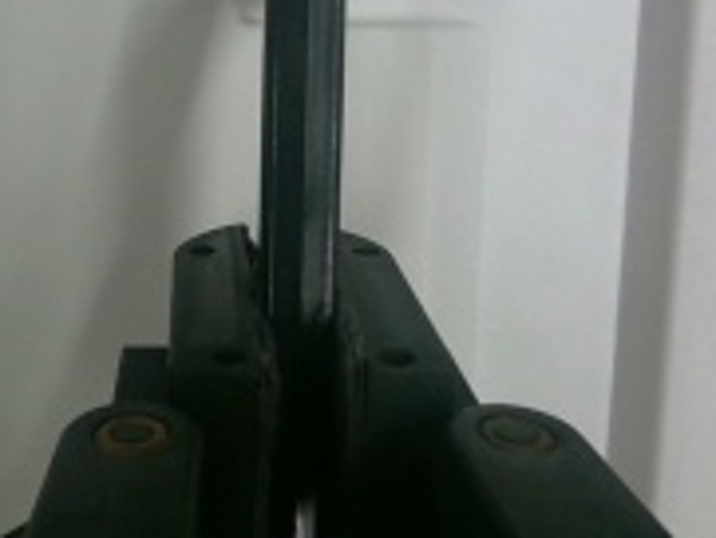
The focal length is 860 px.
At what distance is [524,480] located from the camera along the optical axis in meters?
0.071

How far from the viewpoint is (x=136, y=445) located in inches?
2.78

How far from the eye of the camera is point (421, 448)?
3.20 inches

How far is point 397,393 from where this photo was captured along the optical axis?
81 millimetres

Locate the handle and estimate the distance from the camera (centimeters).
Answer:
[306,77], 8.9 centimeters

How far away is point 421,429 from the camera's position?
0.081 metres

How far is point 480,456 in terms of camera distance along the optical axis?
7.4cm

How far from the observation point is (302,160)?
0.089 m
